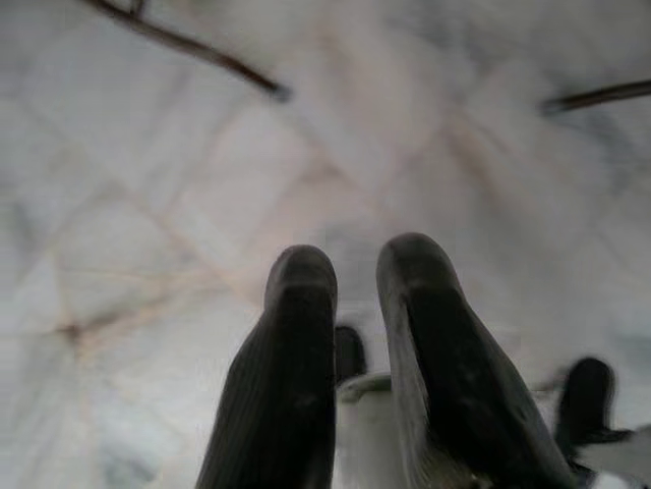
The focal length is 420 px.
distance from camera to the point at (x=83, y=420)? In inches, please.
24.8 in.
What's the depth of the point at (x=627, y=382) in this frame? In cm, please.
61.5 cm.
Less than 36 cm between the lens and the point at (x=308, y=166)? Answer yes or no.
No.
